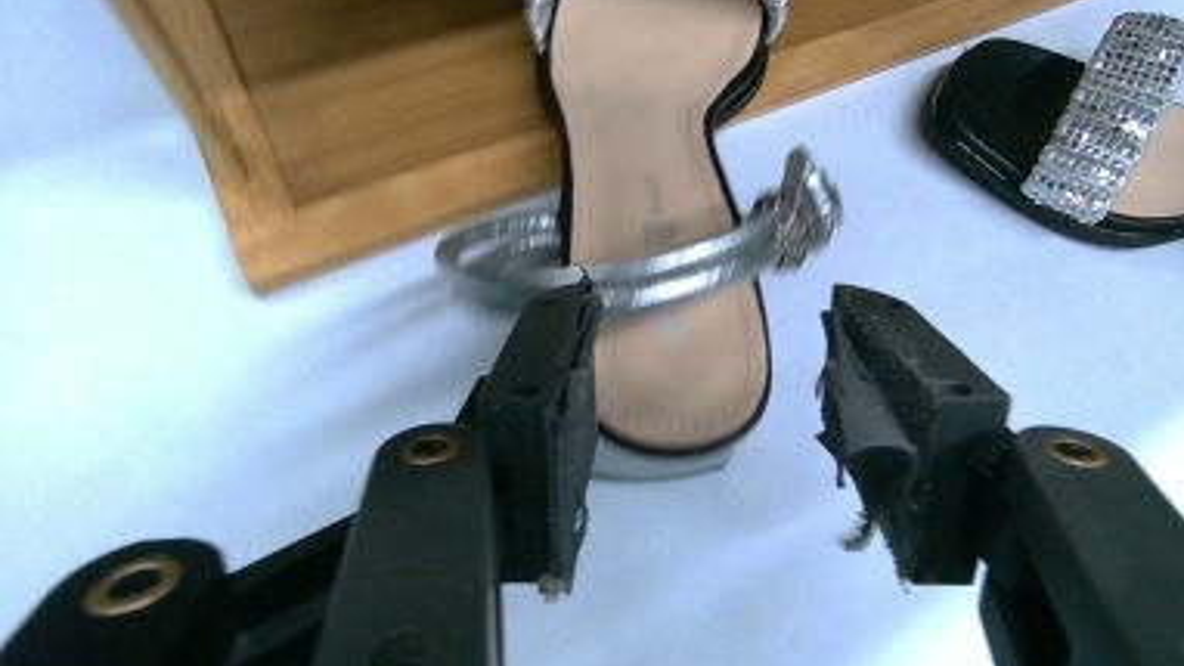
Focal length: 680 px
Q: How far should the jaws open to grab the bumpy glitter strap at (1129, 82)?
[a] 0.6 inches
[b] 2.3 inches
[c] 1.2 inches
[d] 4.7 inches
A: [c] 1.2 inches
Q: Give me the range from the camera to the sandal at (1176, 159).
[a] 10.7 inches
[b] 22.5 inches
A: [a] 10.7 inches
